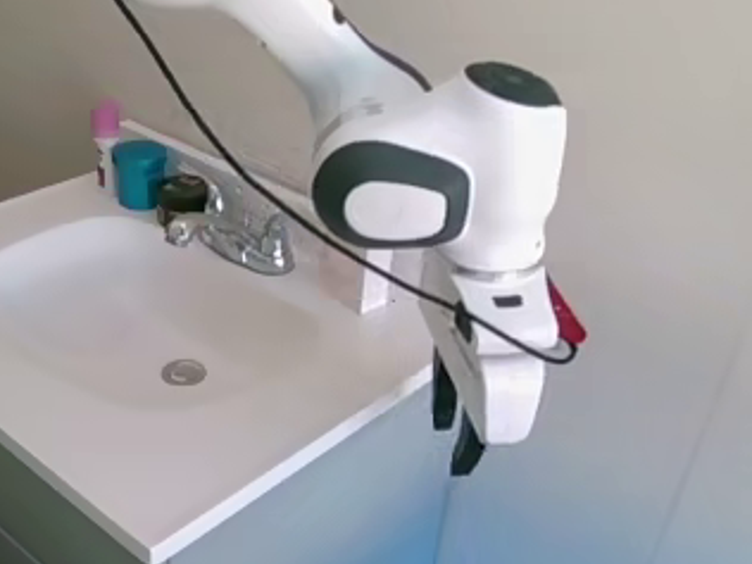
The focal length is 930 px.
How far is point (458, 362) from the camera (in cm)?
74.5
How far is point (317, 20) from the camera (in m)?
0.678
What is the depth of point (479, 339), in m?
0.657
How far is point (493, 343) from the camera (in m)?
0.658
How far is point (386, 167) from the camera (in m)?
0.617
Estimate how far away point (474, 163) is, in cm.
62.6
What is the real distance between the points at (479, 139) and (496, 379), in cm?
17.0
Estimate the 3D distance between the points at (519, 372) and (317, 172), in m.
0.204
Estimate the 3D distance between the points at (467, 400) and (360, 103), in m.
0.240
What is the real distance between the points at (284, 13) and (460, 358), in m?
0.292
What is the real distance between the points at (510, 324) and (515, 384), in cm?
4.5
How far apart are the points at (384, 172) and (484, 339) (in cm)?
13.8
